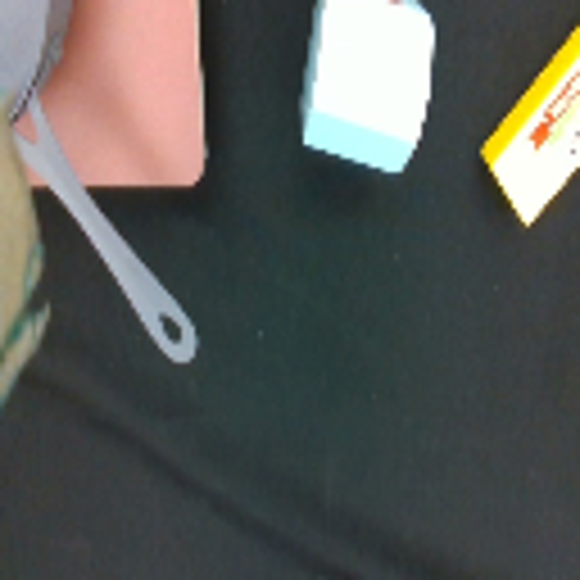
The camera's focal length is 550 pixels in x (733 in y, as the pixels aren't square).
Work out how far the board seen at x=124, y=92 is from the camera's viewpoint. 27.0 cm.
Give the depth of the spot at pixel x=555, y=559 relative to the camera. 40.7 cm.
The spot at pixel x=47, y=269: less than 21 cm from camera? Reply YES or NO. NO.
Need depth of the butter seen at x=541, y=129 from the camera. 29.6 cm.
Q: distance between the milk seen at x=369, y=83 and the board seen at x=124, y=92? 11.8 cm.
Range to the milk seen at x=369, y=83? 24.2 cm.
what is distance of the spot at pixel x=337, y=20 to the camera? 23.8 cm.
